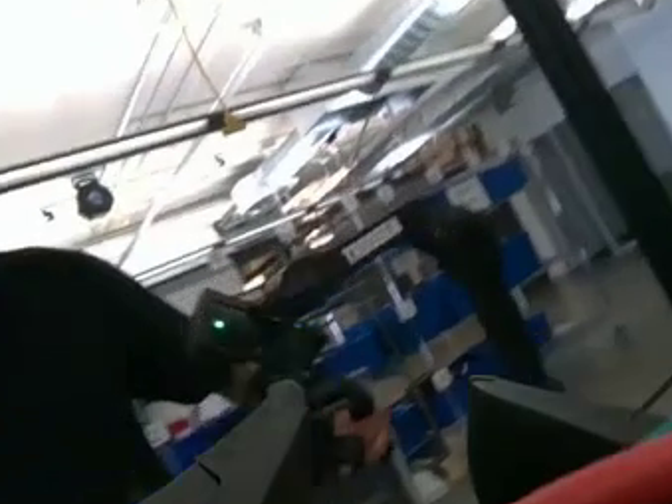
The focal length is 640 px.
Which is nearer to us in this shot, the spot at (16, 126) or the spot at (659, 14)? spot at (16, 126)
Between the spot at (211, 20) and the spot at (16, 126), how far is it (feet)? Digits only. 4.1
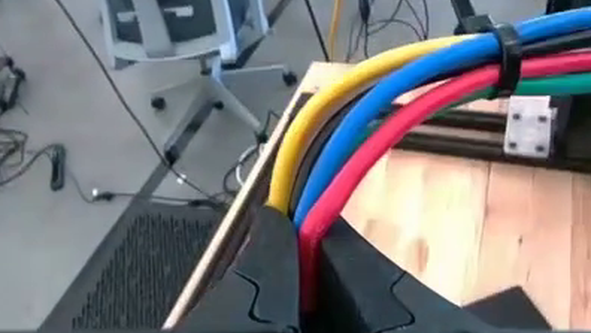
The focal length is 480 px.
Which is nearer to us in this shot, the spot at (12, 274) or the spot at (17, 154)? spot at (12, 274)
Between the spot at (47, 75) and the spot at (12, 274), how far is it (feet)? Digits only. 4.8
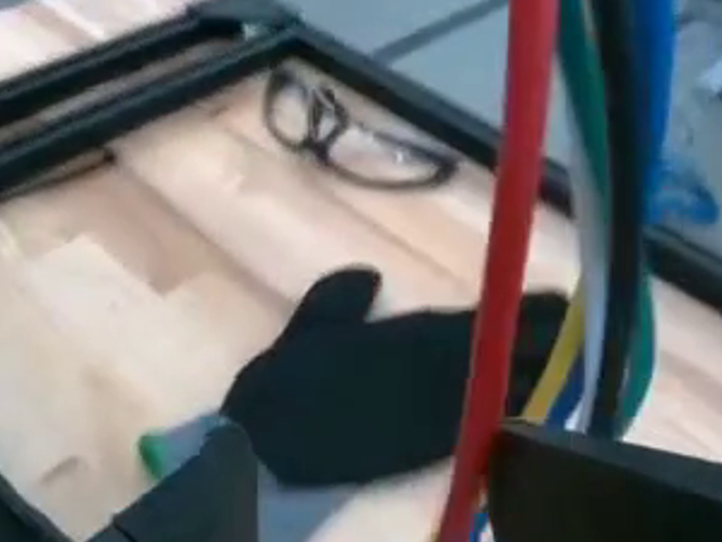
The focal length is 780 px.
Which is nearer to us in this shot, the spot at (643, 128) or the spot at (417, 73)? spot at (643, 128)
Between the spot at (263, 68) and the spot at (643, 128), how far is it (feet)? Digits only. 1.6
